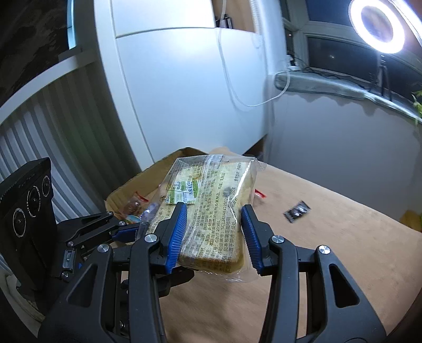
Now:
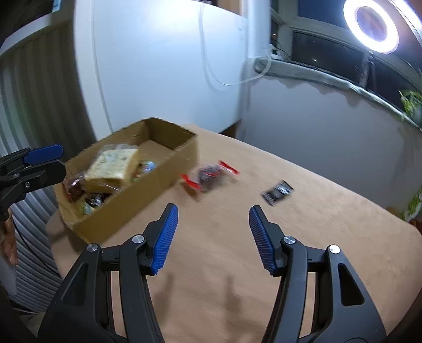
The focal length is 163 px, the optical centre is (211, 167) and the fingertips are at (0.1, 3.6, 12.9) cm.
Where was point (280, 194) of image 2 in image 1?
[298, 213]
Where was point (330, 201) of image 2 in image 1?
[342, 216]
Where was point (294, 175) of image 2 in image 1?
[311, 194]
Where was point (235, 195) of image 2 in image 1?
[261, 215]
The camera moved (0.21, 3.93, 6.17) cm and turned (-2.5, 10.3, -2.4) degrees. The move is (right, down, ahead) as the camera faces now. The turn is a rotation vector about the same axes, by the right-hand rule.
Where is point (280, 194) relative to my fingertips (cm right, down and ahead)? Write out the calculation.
Same point in image 1: (298, 213)
Lens distortion: too large to triangulate
Estimated depth ≈ 24.9 cm
Right of the camera ≈ 11.3 cm
Down from the camera ≈ 4.5 cm
From the fingertips = (right, down, depth) - fingertips = (11.3, 4.5, 24.9) - (0.1, 3.6, 12.9) = (11.2, 0.9, 12.0) cm
If I closed now, would that point be between the fingertips? no
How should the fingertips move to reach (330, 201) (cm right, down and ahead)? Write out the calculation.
Same point in image 1: (342, 216)
Lens distortion: too large to triangulate
Estimated depth ≈ 23.4 cm
Right of the camera ≈ 21.7 cm
Down from the camera ≈ 6.3 cm
From the fingertips = (right, down, depth) - fingertips = (21.7, 6.3, 23.4) - (0.1, 3.6, 12.9) = (21.6, 2.7, 10.5) cm
If I closed now, would that point be between the fingertips? no
